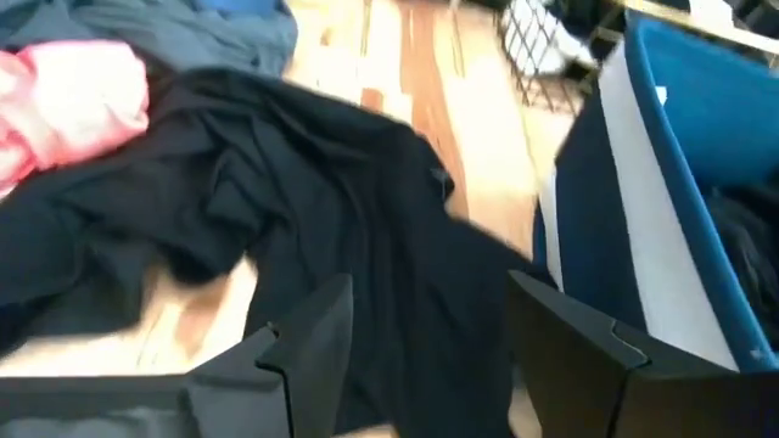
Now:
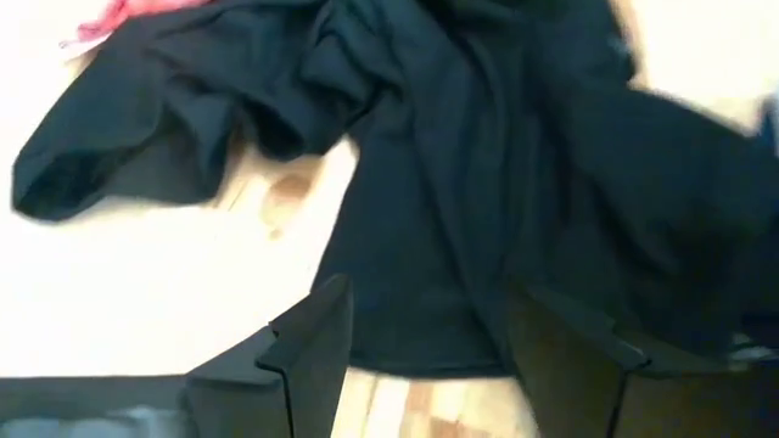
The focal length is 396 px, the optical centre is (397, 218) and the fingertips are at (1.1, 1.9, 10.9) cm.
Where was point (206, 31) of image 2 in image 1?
[118, 180]
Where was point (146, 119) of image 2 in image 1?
[66, 265]
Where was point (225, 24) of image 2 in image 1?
[135, 174]
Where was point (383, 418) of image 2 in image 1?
out of view
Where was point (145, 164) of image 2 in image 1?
[66, 305]
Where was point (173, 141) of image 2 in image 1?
[92, 280]
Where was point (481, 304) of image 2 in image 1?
[362, 379]
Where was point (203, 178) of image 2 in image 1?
[123, 308]
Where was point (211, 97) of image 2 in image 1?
[125, 237]
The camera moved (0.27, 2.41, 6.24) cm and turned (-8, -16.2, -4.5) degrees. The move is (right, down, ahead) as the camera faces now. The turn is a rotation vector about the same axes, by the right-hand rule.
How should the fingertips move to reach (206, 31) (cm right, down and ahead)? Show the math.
Match in image 1: (118, 180)
Lens distortion: small
Corrected for the turn = (118, 180) rotated by (8, 16.2, 4.5) degrees = (262, 117)
Parallax in y = 117 - 31 = 86 px
Pixels from centre = 117 - 218 = -101 px
Depth = (focal length * move down - pixels from centre * move ahead) / parallax = (396 * 2.41 - (-101) * 6.24) / 86 = (954.36 - (-630.24)) / 86 = 1584.6 / 86 = 18.4 cm
Right of the camera ≈ -9.0 cm
Down from the camera ≈ -8.8 cm
From the fingertips = (right, down, depth) - fingertips = (-9.0, -8.8, 18.4) - (1.1, 1.9, 10.9) = (-10.1, -10.7, 7.5) cm
Would closing now pinch that exact spot? no
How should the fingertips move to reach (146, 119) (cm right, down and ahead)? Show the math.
Match in image 1: (66, 265)
Lens distortion: small
Corrected for the turn = (66, 265) rotated by (8, 16.2, 4.5) degrees = (224, 188)
Parallax in x = 224 - 146 = 78 px
Pixels from centre = 224 - 397 = -173 px
Depth = (focal length * move right - pixels from centre * move ahead) / parallax = (396 * 0.27 - (-173) * 6.24) / 78 = (106.92 - (-1079.52)) / 78 = 1186.44 / 78 = 15.2 cm
Right of the camera = (x - centre x) * depth / focal length = (146 - 397) * 15.2 / 396 = -9.6 cm
Down from the camera = (y - centre y) * depth / focal length = (119 - 218) * 15.2 / 396 = -3.8 cm
From the fingertips = (right, down, depth) - fingertips = (-9.6, -3.8, 15.2) - (1.1, 1.9, 10.9) = (-10.7, -5.7, 4.3) cm
Would closing now pinch that exact spot? no
